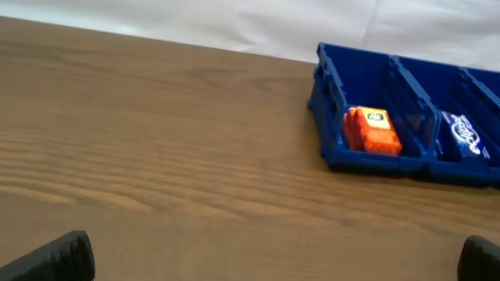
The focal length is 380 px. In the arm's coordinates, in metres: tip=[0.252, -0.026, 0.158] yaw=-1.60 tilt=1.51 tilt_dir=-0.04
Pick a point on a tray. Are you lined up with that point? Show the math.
Tray: pixel (341, 107)
Where the gripper would land if it went straight down: below the picture
Offset right in the picture ≈ 0.074 m
Offset up in the picture ≈ 0.276 m
Picture right, in the arm's axes = (cos(yaw), sin(yaw)) = (cos(-1.60), sin(-1.60)) = (-0.029, -1.000)
Picture up, in the arm's axes = (-sin(yaw), cos(yaw)) = (1.000, -0.029)
Move = offset right × picture right + offset up × picture up = 0.074 × (-0.029, -1.000) + 0.276 × (1.000, -0.029) = (0.274, -0.082) m
New position = tip + move = (0.252, -0.026) + (0.274, -0.082) = (0.526, -0.108) m
Length of the move = √(0.274² + (-0.082)²) = 0.286 m
Lined up (within 0.02 m)? 0.286 ≥ 0.02, so no
